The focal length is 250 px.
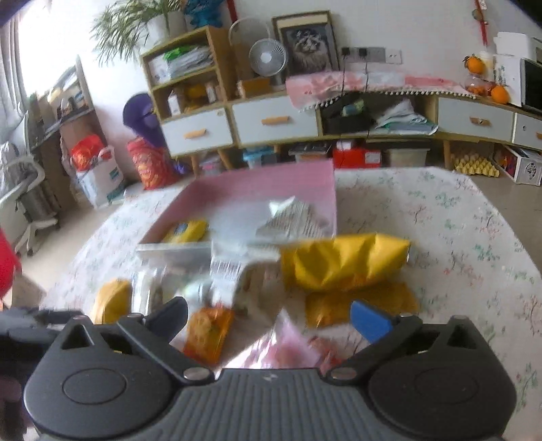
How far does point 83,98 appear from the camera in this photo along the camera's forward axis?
4.230 feet

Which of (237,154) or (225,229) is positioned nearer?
(225,229)

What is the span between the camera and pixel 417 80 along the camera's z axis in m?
0.792

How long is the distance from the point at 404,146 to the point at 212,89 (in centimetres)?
97.0

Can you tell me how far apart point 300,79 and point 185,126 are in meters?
0.586

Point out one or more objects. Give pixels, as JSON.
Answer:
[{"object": "pink wrapper", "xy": [288, 346]}]

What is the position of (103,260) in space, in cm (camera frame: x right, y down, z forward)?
(-30.2, 3.7, 37.7)

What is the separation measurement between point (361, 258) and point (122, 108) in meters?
1.785

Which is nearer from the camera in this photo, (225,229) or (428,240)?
(428,240)

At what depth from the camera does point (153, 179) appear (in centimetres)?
136.9

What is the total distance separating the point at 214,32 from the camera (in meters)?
0.815

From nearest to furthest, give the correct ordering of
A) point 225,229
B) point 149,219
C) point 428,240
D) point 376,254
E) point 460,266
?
point 376,254 < point 460,266 < point 428,240 < point 225,229 < point 149,219

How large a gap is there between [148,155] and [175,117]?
1.141ft

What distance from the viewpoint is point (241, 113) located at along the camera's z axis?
101.5 centimetres

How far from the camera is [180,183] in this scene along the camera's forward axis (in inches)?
55.30

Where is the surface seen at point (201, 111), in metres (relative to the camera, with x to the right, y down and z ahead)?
(-0.327, -0.597, 1.031)

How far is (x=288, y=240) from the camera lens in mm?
248

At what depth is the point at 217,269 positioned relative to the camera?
22.8cm
